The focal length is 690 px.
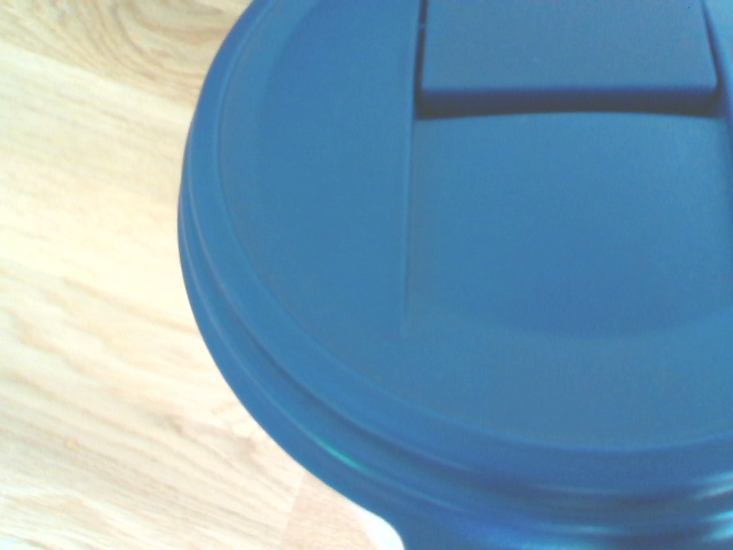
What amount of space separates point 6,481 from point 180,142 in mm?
195

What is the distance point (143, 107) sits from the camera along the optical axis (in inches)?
14.08

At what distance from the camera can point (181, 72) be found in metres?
0.36

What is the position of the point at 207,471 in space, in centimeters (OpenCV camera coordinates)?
(-8.3, 10.6, 36.5)

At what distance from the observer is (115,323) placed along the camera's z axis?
0.36m

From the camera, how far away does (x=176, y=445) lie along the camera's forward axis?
363 millimetres

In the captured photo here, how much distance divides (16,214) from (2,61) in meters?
0.08

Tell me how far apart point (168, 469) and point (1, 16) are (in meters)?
0.24

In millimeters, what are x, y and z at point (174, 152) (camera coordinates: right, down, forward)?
(-100, -60, 360)

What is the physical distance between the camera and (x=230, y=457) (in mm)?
365

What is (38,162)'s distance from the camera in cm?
35.6

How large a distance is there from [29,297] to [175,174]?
97 millimetres

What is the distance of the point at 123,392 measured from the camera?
1.183ft

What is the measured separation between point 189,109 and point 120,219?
2.63 inches

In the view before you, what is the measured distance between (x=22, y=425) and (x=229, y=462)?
0.11m

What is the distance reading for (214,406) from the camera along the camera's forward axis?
0.36m

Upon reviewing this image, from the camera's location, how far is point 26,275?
0.36 m

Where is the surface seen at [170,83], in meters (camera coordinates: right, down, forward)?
(-0.101, -0.095, 0.358)
